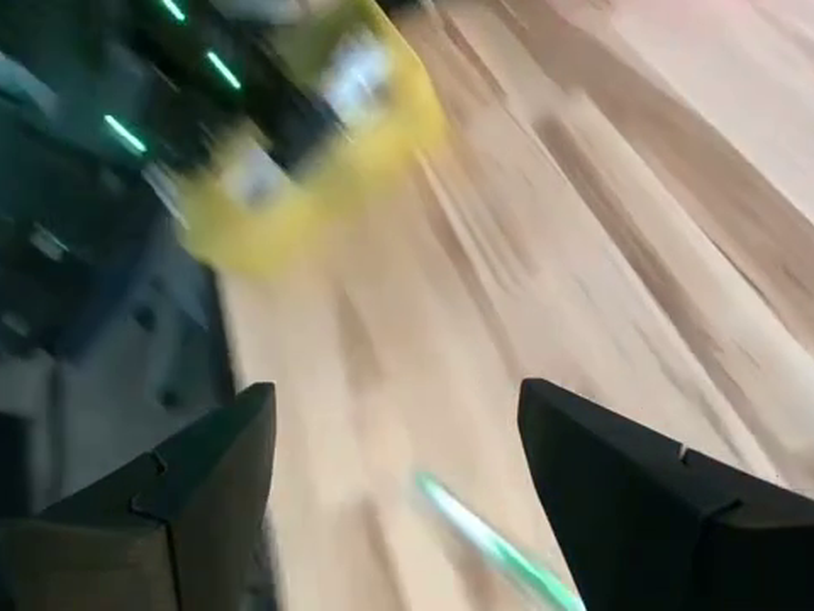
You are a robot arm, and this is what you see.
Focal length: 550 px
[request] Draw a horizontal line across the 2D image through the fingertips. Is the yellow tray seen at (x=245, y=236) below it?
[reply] No.
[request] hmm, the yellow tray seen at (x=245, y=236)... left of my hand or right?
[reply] Going by the photo, left.
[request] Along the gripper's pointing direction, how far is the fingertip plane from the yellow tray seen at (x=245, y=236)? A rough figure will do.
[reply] 38 centimeters along the approach axis.
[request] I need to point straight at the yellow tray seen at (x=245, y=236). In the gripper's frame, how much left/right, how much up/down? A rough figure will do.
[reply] It's 11 centimeters to the left and 6 centimeters down.
